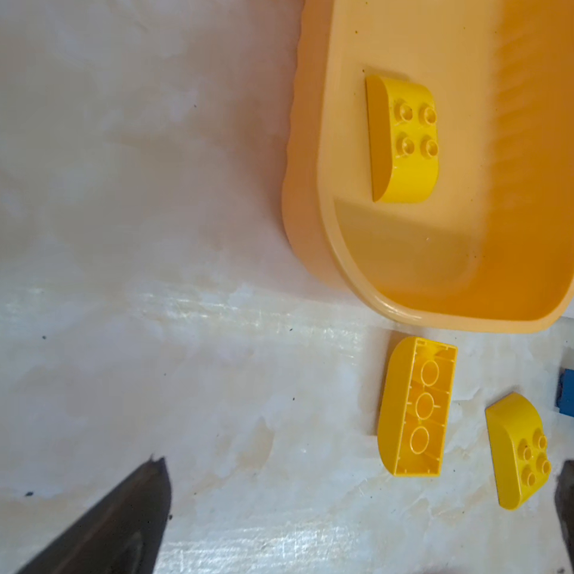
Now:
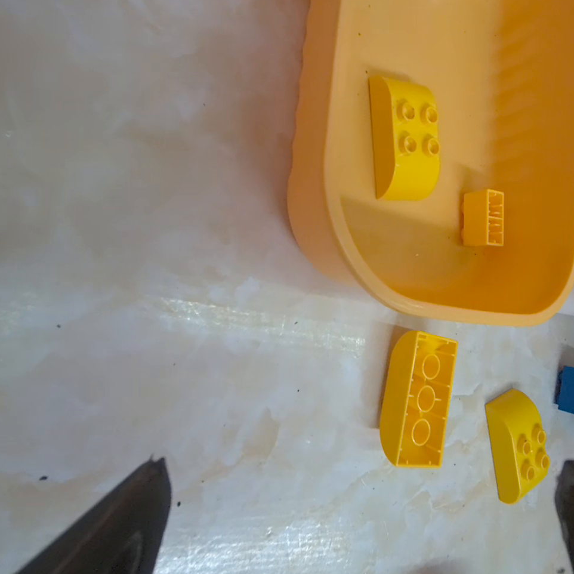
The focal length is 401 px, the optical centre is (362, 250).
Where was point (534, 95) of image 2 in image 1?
[536, 93]
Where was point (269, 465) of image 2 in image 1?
[264, 476]
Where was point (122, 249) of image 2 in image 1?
[110, 257]
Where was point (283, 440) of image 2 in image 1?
[278, 449]
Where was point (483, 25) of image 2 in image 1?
[484, 22]
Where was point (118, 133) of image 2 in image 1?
[105, 137]
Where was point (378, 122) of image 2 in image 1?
[375, 122]
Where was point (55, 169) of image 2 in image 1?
[40, 175]
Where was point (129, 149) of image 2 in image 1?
[117, 153]
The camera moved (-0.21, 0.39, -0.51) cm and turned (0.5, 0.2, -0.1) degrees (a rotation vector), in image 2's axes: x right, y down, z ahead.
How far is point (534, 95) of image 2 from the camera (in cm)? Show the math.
Same point in image 1: (536, 93)
Lens distortion: small, but non-square pixels can throw off triangulation
Depth ≈ 25.6 cm
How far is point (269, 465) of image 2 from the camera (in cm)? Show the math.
Same point in image 1: (264, 476)
Lens distortion: small, but non-square pixels can throw off triangulation
Depth ≈ 18.9 cm
